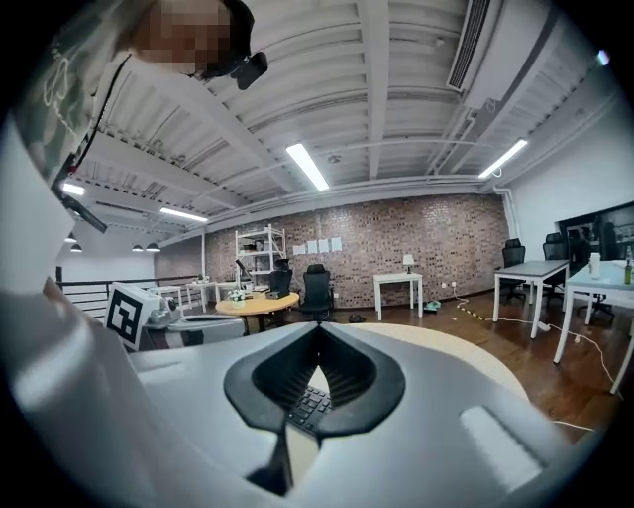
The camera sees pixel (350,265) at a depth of 313cm.
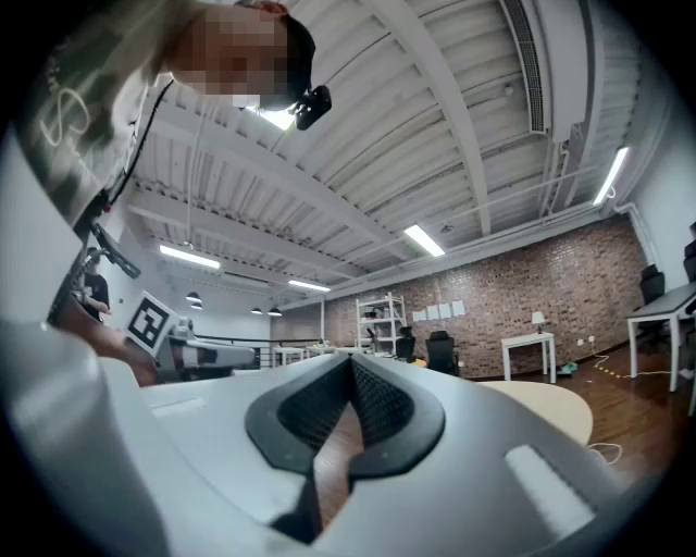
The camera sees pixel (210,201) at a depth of 194cm.
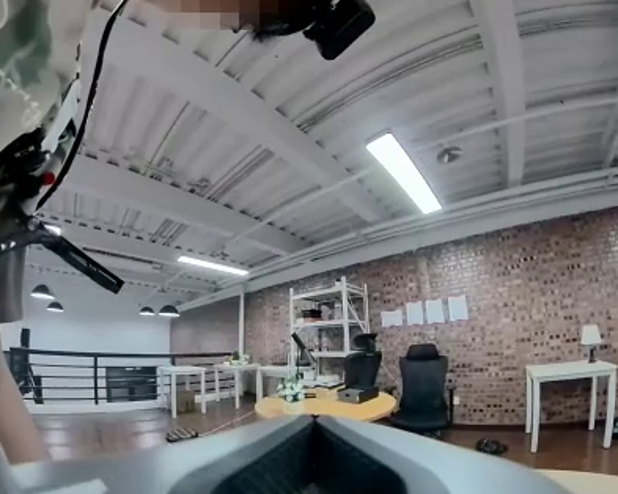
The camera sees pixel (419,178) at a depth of 177cm.
